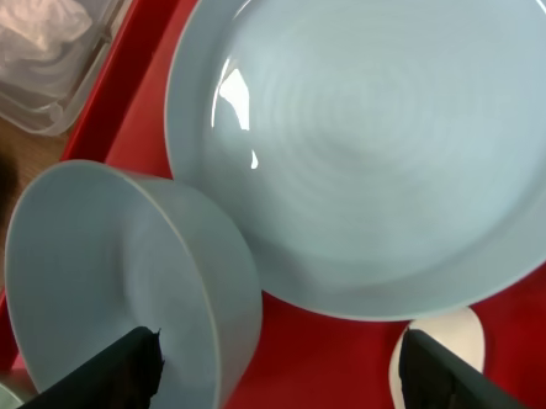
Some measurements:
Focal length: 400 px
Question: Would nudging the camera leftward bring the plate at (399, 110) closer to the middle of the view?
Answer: no

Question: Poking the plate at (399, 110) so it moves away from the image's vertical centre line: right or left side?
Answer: left

